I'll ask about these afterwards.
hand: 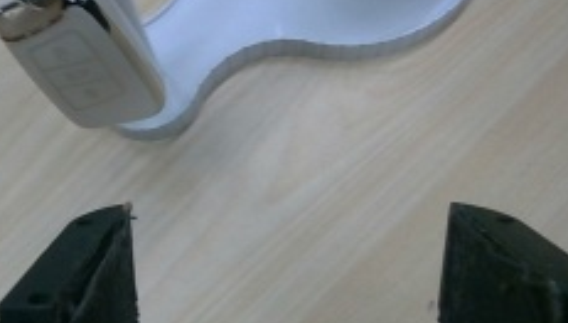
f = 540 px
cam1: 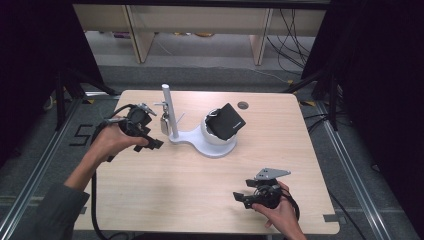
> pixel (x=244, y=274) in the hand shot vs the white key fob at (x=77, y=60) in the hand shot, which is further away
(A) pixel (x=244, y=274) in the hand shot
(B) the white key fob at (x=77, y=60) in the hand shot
(A)
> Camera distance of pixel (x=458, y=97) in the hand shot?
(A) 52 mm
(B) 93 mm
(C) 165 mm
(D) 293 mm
(D)
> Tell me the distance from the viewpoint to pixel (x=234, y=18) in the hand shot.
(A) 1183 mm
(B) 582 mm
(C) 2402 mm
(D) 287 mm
(D)
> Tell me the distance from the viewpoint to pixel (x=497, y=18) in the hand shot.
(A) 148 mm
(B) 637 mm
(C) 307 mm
(C)
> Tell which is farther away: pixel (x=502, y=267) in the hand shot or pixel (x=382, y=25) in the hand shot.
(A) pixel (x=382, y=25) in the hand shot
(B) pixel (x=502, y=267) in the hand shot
(A)
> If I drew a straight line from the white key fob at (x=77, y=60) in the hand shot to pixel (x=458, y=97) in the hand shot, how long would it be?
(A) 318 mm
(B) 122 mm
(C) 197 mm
(C)
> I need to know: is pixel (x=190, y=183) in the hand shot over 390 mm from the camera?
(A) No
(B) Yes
(A)
